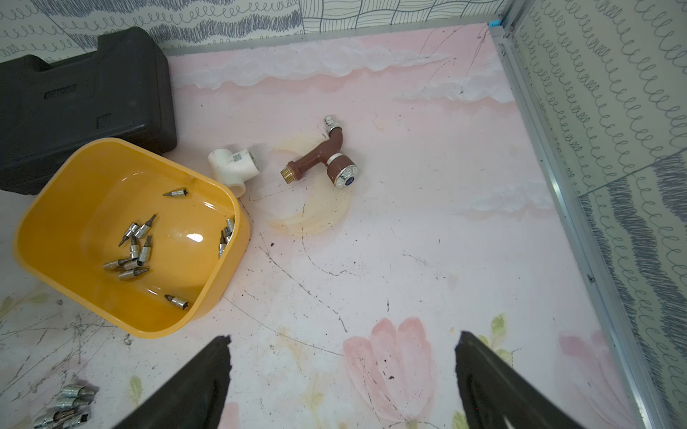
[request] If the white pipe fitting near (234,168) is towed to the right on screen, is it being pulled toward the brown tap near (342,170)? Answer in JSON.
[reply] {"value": "yes"}
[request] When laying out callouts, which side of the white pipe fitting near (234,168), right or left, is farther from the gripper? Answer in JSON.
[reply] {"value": "left"}
